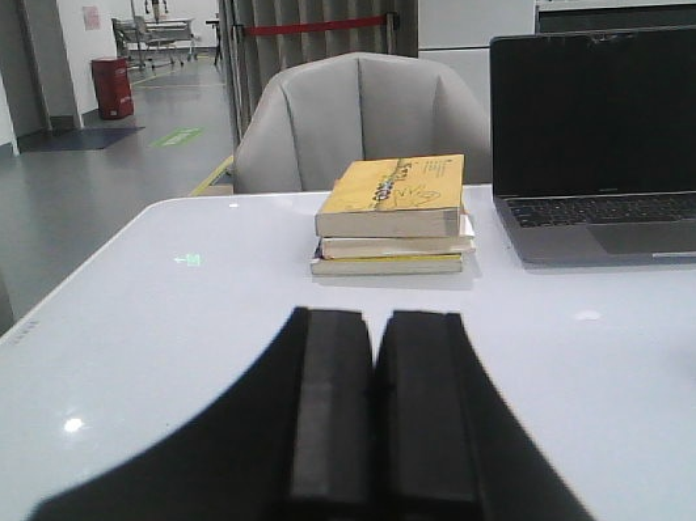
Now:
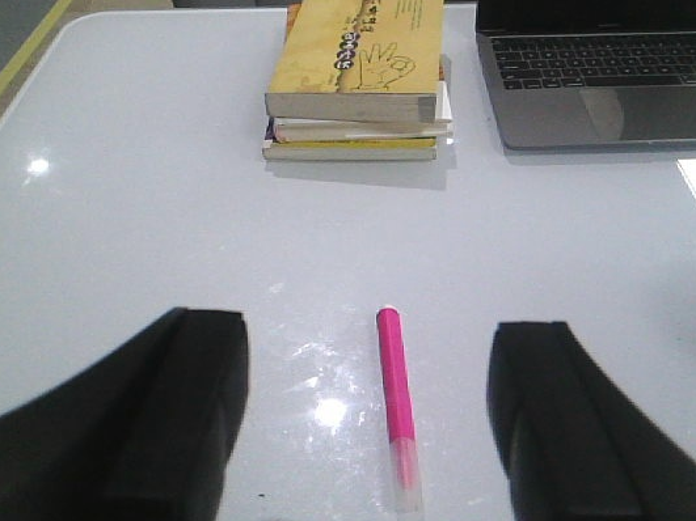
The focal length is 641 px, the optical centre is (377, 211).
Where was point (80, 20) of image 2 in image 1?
[158, 204]
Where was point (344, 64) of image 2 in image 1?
[381, 197]
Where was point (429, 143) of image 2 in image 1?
[455, 257]
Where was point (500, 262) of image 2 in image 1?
[525, 334]
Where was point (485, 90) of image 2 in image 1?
[504, 232]
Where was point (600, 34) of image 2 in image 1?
[601, 195]
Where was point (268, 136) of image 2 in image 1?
[316, 256]
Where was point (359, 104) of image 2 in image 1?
[394, 220]
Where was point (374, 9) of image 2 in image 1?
[405, 170]
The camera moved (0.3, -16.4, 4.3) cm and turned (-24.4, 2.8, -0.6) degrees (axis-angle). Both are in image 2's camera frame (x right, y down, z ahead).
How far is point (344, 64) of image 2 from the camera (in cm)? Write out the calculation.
In image 1: (381, 197)
Lens distortion: small
Corrected for the turn = (381, 197) rotated by (24.4, -2.8, 0.6) degrees = (350, -97)
Parallax in y = -97 - 64 = -161 px
Pixels from centre = -97 - 211 = -308 px
Depth = (focal length * move down - pixels from centre * move ahead) / parallax = (641 * (-16.4) - (-308) * 4.3) / (-161) = (-10512.4 - (-1324.4)) / (-161) = -9188 / (-161) = 57.1 cm
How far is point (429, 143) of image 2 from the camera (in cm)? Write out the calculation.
In image 1: (455, 257)
Lens distortion: small
Corrected for the turn = (455, 257) rotated by (24.4, -2.8, 0.6) degrees = (428, -25)
Parallax in y = -25 - 143 = -168 px
Pixels from centre = -25 - 211 = -236 px
Depth = (focal length * move down - pixels from centre * move ahead) / parallax = (641 * (-16.4) - (-236) * 4.3) / (-168) = (-10512.4 - (-1014.8)) / (-168) = -9497.6 / (-168) = 56.5 cm
